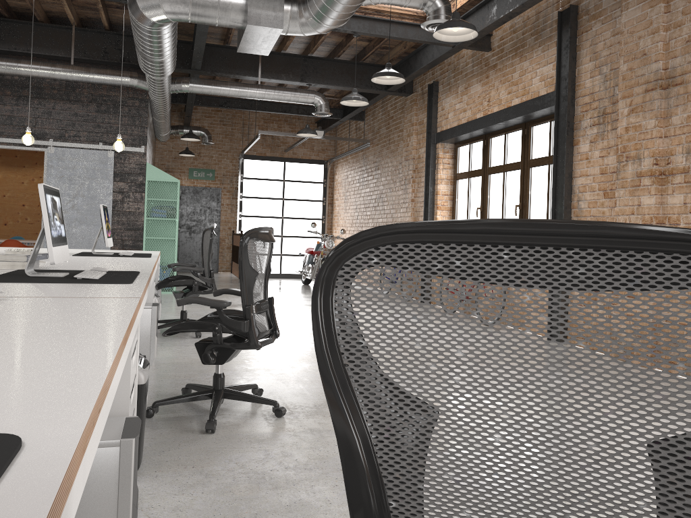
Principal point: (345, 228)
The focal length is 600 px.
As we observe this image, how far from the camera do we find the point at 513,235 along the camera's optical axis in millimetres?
762

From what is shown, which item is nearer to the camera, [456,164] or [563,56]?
[563,56]

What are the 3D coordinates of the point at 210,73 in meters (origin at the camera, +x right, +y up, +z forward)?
(-2.15, 2.48, 9.54)

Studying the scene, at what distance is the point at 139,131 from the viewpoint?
950 cm

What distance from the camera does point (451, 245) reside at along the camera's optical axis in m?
0.79

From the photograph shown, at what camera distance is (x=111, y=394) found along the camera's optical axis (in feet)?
4.12

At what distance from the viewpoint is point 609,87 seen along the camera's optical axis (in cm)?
579

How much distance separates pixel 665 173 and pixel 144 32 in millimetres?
5084

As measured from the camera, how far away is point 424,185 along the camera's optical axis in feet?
32.6

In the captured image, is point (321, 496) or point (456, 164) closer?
point (321, 496)

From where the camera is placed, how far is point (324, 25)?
5607 mm

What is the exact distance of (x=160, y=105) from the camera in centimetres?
986

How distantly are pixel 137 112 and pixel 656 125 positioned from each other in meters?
7.46

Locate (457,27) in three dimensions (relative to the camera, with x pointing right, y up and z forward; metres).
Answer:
(0.87, 1.57, 4.65)

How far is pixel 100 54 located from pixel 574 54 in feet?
22.4

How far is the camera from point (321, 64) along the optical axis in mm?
10109

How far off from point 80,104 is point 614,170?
25.2 ft

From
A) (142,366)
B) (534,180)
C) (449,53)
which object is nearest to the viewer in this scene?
(142,366)

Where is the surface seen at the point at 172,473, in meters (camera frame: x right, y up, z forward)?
(-0.75, -1.06, 2.58)

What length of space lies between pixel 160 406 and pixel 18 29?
760 cm

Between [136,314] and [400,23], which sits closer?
[136,314]

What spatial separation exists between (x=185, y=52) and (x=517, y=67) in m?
5.18

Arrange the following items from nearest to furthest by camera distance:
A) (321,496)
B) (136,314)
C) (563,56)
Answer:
(136,314) → (321,496) → (563,56)
